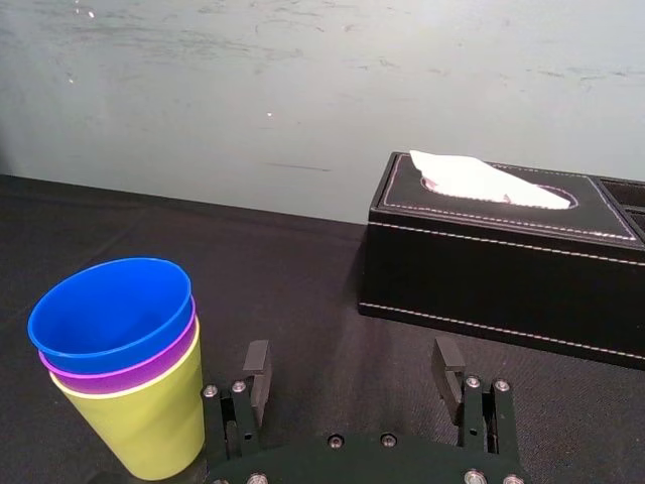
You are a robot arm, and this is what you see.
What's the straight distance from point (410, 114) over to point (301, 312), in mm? Around 422 mm, point to point.
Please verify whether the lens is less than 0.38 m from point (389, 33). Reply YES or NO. NO.
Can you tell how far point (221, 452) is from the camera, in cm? It's 13.9 cm away.
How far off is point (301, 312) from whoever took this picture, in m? Close to 0.322 m.
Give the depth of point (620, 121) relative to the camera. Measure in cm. The camera is 55.3 cm from point (620, 121).
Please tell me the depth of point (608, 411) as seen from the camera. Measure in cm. 25.0 cm or so.
